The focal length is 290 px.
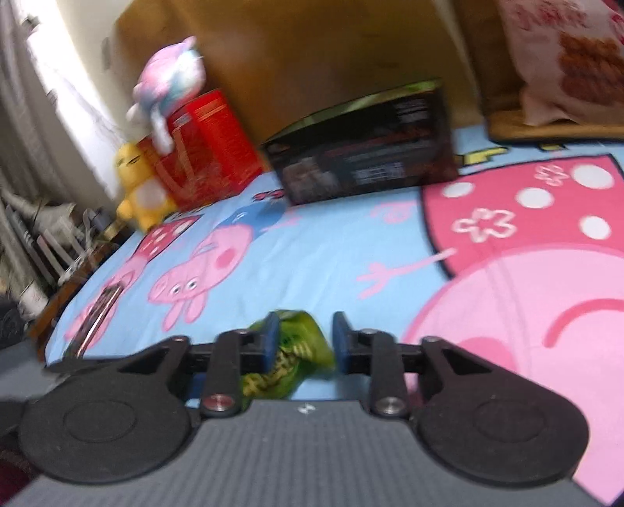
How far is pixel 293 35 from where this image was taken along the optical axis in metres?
0.364

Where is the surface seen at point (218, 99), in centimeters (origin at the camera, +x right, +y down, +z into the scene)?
(-16.2, -28.9, 48.7)

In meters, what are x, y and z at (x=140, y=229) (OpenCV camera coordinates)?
(-0.408, -0.054, 0.647)

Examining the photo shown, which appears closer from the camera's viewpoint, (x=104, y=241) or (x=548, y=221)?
(x=548, y=221)

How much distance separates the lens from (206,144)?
0.472 m

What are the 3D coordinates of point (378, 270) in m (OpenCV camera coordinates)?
(0.050, 0.013, 0.189)

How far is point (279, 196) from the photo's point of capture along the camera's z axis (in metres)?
0.399

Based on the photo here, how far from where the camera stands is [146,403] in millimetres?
50

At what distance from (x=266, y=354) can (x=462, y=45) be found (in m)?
0.438

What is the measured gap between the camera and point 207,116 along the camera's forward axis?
0.464m

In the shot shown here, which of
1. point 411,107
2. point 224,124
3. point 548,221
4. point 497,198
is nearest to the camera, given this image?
point 548,221

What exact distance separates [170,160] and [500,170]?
55.6 centimetres

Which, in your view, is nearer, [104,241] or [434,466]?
[434,466]

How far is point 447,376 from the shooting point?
0.205 ft

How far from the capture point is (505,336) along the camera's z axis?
10.8 cm

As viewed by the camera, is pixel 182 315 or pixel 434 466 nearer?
pixel 434 466

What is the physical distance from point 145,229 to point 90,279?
7.55 inches

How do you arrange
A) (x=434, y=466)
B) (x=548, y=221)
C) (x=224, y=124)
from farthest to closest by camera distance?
(x=224, y=124) → (x=548, y=221) → (x=434, y=466)

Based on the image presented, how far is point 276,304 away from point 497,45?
0.414m

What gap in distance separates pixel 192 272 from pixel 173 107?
1.040 ft

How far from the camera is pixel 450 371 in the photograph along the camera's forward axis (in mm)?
65

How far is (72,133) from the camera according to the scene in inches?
24.40

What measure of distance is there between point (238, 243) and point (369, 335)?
0.832ft
